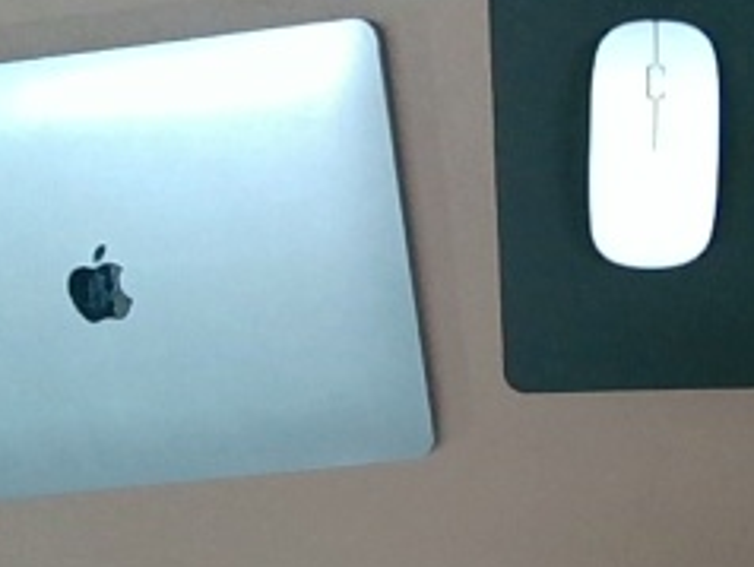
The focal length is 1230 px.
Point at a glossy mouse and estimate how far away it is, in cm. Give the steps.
Pixel: (647, 144)
Edges: (654, 20), (654, 267)
Span in pixels = 267 - 20 = 247 px
Actual span ≈ 11.1 cm
Depth = focal length × actual span / span in pixels = 1230 × 11.1 / 247 = 55.3 cm
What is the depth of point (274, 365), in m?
0.595
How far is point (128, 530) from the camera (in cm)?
62.3
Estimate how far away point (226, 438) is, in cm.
60.5
